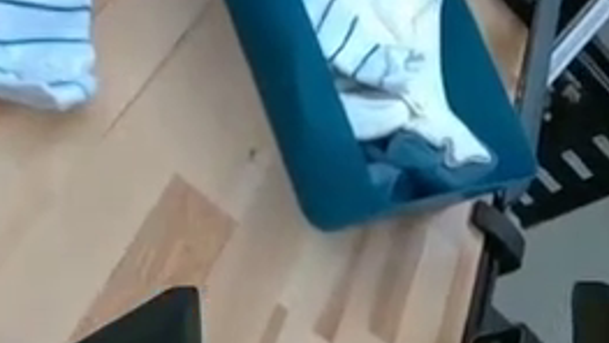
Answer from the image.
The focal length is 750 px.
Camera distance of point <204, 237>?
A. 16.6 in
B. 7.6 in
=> A. 16.6 in
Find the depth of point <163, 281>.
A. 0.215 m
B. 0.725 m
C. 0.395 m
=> C. 0.395 m
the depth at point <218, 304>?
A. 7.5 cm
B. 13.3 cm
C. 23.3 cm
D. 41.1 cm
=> D. 41.1 cm
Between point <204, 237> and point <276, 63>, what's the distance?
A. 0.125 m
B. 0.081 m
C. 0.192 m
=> A. 0.125 m
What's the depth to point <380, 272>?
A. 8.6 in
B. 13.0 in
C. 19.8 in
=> C. 19.8 in
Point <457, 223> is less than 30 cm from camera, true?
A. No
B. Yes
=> A. No
